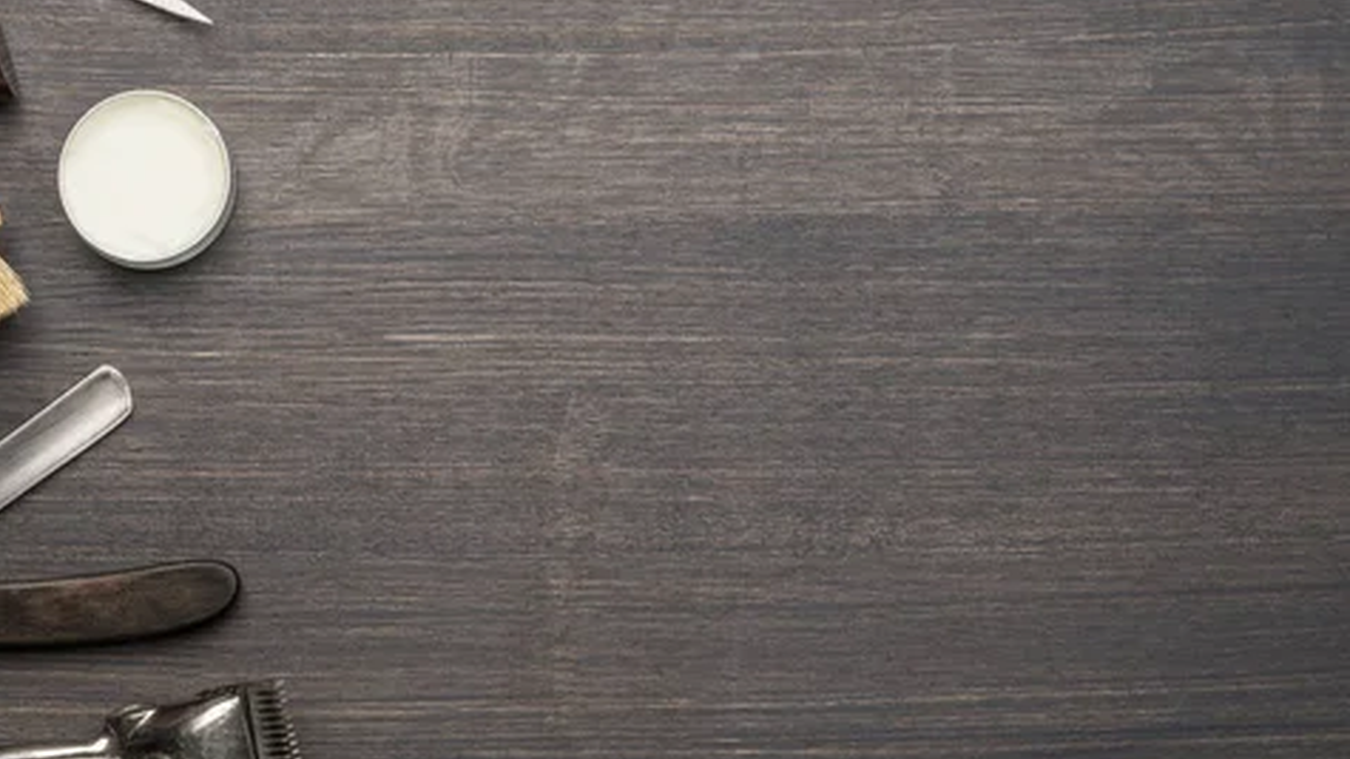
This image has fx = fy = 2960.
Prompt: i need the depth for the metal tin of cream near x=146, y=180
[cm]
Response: 93.5 centimetres, roughly.

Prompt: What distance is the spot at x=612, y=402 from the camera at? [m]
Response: The camera is 0.945 metres from the spot at x=612, y=402.

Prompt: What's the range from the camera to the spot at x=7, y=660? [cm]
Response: Somewhere near 93.3 centimetres.

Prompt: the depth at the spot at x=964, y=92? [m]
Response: I'd say 0.956 metres.

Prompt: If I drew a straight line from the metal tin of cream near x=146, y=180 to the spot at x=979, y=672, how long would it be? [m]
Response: It's about 0.308 metres.

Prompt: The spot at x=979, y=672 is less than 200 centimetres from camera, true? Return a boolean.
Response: true

